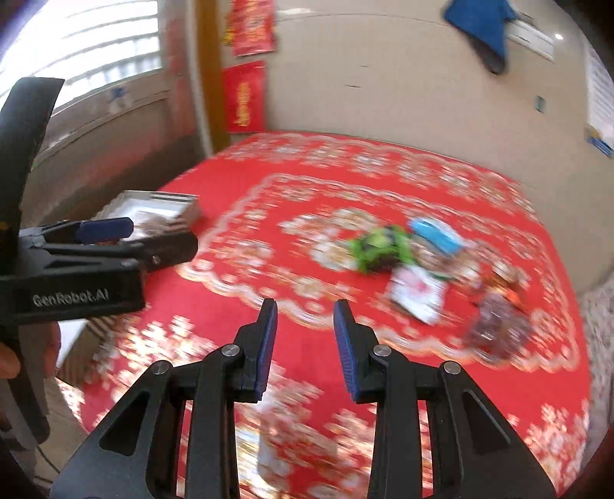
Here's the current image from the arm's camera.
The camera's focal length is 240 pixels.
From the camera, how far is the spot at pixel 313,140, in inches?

Seen from the camera, the spot at pixel 313,140 lies at a depth of 23.9 in.

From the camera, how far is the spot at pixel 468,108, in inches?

Seen from the camera, the spot at pixel 468,108 lies at a depth of 17.2 in.

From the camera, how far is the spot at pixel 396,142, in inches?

Seen from the camera, the spot at pixel 396,142 lies at a depth of 23.7 in.

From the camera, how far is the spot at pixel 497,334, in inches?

Seen from the camera, the spot at pixel 497,334 lies at a depth of 6.3 in.

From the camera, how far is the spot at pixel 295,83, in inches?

Seen from the camera, the spot at pixel 295,83 lies at a depth of 23.5 in.

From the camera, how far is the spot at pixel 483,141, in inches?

Seen from the camera, the spot at pixel 483,141 lies at a depth of 18.5 in.

